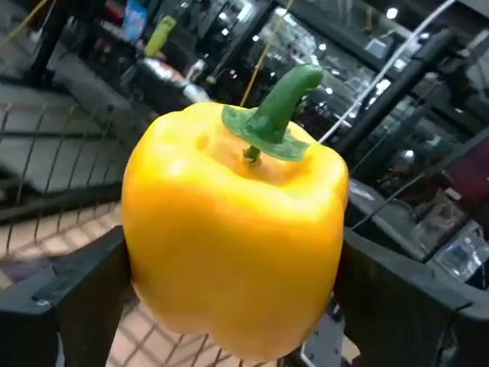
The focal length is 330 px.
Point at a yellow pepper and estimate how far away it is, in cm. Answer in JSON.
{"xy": [235, 197], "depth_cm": 7.7}
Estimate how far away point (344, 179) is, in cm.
9.5
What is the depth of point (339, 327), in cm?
45.6
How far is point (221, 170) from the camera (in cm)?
8.1
